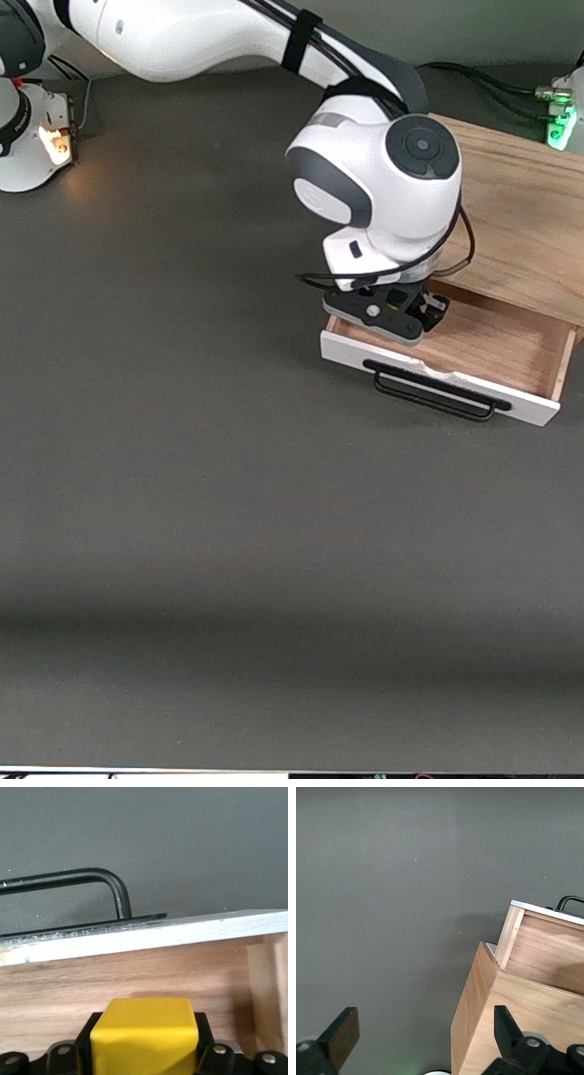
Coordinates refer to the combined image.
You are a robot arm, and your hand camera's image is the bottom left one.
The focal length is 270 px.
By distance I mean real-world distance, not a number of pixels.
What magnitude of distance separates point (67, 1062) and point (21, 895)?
0.248 m

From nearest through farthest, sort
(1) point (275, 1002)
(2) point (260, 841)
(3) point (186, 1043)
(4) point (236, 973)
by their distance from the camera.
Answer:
(3) point (186, 1043) → (1) point (275, 1002) → (4) point (236, 973) → (2) point (260, 841)

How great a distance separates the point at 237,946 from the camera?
17.7 cm

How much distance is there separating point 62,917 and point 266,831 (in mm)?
246

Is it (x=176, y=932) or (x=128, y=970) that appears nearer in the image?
(x=176, y=932)

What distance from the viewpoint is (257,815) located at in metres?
0.286

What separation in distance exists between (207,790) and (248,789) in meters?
0.044

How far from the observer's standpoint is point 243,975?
0.599 ft

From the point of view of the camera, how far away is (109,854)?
0.985 ft

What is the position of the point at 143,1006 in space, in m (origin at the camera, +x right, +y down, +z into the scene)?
(0.000, 0.041, 0.147)

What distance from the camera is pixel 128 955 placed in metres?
0.184

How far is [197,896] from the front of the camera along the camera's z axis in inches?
11.76

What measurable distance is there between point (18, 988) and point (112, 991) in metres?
0.064

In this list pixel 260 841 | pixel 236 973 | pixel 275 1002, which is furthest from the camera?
pixel 260 841

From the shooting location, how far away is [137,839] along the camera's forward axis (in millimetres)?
297

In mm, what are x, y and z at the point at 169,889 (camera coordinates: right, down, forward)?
(29, -46, 300)

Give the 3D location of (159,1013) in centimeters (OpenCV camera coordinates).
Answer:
(0.8, 4.2, 13.6)

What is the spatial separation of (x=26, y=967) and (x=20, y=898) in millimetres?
152

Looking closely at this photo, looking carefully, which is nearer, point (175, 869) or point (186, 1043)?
point (186, 1043)

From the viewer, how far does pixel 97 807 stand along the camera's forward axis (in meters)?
0.296

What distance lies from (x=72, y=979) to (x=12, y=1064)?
8.2cm

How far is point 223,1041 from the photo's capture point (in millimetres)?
126
